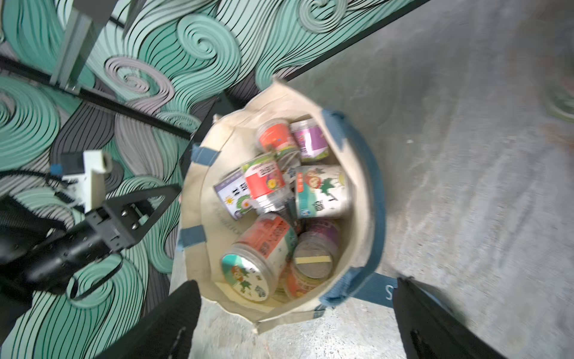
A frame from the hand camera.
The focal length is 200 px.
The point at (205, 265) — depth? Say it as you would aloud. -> Twenty-nine centimetres.
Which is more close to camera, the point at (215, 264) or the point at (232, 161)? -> The point at (215, 264).
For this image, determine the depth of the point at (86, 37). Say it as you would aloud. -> Fifty centimetres.
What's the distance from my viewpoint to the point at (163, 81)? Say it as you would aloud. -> Sixty-three centimetres.
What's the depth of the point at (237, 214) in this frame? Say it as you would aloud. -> Thirty-six centimetres.
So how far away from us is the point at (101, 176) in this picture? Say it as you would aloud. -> Twenty-nine centimetres.
